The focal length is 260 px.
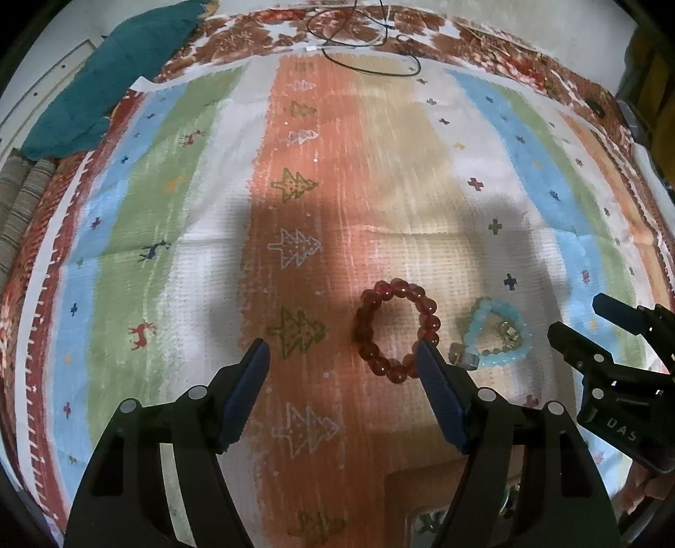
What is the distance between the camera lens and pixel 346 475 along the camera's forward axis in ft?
0.451

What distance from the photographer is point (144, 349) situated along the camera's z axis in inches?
6.41

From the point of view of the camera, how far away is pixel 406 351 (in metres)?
0.177

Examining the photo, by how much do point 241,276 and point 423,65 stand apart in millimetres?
498

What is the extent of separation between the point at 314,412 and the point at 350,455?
0.130 ft

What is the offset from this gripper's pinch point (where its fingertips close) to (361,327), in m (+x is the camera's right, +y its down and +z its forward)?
(0.014, 0.001, 0.051)

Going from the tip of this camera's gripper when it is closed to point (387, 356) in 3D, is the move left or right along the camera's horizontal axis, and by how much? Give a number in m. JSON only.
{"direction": "right", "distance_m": 0.033}

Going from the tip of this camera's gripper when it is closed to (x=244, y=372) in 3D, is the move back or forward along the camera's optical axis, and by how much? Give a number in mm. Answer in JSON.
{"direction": "back", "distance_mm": 44}

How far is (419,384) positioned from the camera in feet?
0.554

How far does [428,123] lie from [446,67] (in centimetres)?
27.2

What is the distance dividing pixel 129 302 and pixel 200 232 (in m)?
0.095

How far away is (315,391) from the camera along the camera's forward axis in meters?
0.160

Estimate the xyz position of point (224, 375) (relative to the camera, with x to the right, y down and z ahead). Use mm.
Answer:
(-43, 35, 83)

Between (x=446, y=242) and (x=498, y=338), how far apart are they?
95 millimetres

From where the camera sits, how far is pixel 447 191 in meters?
0.233

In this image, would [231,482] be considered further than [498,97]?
No

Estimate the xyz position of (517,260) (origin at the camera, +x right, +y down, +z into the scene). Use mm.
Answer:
(169, -17, 209)

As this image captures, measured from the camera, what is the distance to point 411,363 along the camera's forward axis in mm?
174

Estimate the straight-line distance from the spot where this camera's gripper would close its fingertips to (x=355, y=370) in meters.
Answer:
0.049

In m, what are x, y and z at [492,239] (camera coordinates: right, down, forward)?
(0.143, -0.037, 0.216)

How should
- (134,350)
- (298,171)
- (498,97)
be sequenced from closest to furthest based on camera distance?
(134,350), (298,171), (498,97)

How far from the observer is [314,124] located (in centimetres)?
25.9

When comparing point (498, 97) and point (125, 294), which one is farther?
point (498, 97)

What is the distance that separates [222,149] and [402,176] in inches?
7.75

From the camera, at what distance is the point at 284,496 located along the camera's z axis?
0.125 m

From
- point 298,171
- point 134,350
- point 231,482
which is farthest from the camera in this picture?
point 298,171

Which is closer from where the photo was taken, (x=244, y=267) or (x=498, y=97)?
(x=244, y=267)
